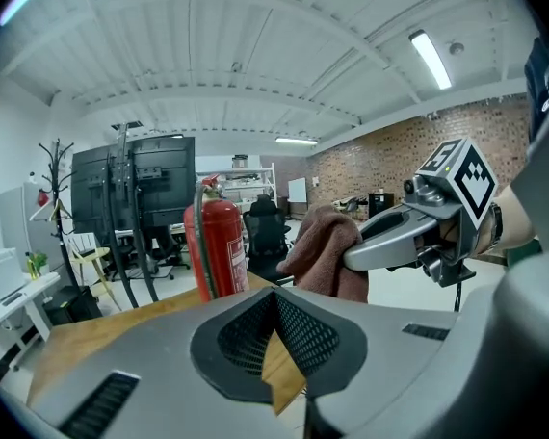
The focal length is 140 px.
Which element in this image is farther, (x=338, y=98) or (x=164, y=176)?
(x=338, y=98)

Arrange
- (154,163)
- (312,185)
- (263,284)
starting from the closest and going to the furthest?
1. (263,284)
2. (154,163)
3. (312,185)

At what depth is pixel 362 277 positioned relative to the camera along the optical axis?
0.467ft

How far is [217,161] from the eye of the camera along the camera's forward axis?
12.294ft

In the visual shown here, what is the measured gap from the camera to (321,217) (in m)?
0.15

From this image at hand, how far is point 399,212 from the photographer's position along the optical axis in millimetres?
150

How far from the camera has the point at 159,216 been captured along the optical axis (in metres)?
0.91

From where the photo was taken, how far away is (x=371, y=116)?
2.57m

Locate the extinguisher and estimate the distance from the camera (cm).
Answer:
(222, 247), 27.7 cm

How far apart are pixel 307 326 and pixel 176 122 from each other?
3.73 m

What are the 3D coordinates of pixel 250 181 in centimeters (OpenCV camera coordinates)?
(-59.4, -95.5, 354.4)

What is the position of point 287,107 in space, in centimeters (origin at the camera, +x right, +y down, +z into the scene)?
(26.5, -221.7, 241.4)

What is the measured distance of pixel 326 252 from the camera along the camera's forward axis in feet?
0.50

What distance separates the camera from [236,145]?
3.59 meters

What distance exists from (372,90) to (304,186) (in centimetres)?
327.9

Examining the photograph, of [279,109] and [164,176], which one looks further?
[279,109]

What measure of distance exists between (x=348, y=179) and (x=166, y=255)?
13.925 feet

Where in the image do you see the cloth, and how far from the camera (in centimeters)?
[325, 247], 15.7 centimeters

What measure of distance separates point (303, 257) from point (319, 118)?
377.5cm
